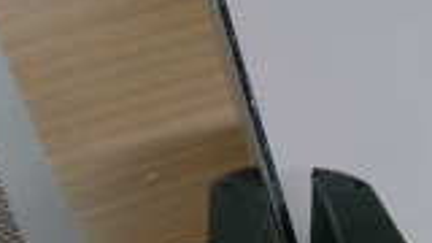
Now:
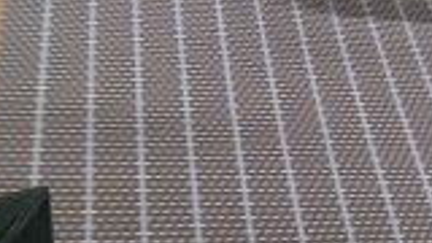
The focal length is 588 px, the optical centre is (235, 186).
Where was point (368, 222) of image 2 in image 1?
out of view
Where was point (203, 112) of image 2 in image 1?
out of view
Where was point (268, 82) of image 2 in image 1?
out of view
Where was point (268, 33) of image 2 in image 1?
out of view
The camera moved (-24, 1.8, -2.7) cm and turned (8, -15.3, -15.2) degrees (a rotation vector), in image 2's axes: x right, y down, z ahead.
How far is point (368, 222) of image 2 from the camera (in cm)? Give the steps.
In image 1: out of view, so can't triangulate
Depth by eye ≈ 15.0 cm
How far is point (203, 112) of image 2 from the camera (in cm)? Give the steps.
In image 1: out of view, so can't triangulate
Depth by eye ≈ 16.0 cm
